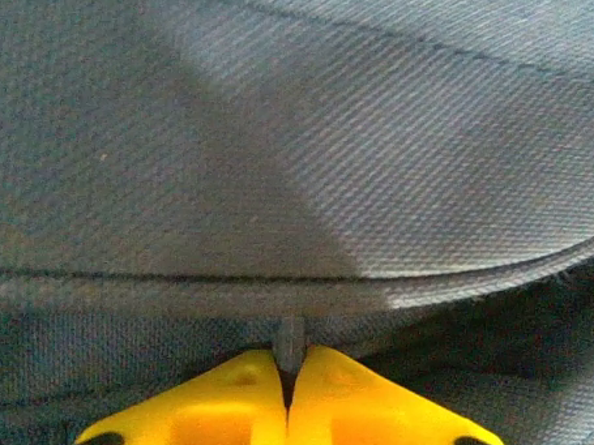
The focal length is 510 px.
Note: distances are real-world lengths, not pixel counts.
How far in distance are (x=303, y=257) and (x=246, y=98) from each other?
0.070 ft

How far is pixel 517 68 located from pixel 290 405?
5.9 centimetres

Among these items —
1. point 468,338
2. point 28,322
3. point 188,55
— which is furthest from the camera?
point 468,338

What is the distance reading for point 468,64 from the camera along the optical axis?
0.070 meters

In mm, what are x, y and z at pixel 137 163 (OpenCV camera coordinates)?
(-19, -7, 60)

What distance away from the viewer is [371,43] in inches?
2.56

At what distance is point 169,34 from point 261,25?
0.036ft

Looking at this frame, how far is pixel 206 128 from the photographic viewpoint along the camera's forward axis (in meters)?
0.062

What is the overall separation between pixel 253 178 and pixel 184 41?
0.72 inches

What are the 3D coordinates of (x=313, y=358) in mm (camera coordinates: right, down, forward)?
(3, 23, 87)

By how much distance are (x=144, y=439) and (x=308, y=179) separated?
0.039m

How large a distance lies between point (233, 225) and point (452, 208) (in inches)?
1.23

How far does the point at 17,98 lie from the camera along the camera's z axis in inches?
2.17

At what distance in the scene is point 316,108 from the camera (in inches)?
2.54

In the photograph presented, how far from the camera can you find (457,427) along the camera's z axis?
6.7 centimetres

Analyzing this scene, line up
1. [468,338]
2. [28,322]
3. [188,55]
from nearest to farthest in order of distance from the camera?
1. [188,55]
2. [28,322]
3. [468,338]

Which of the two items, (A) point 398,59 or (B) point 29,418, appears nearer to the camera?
(A) point 398,59

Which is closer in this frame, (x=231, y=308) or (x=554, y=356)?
(x=231, y=308)

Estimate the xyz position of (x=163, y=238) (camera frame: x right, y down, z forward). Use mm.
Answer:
(-16, 2, 61)

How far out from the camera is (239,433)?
7.0 cm

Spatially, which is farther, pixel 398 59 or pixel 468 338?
pixel 468 338

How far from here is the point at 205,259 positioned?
0.207ft

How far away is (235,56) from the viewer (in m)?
0.061
